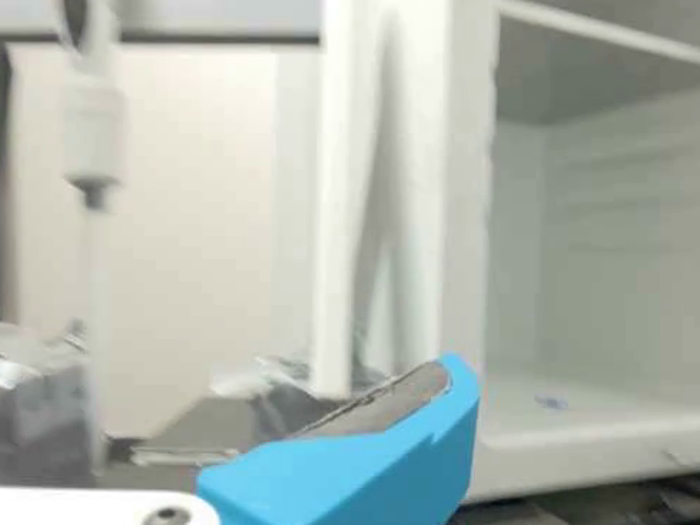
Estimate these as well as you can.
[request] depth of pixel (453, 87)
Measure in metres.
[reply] 0.359 metres
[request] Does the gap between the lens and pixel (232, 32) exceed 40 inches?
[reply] nope
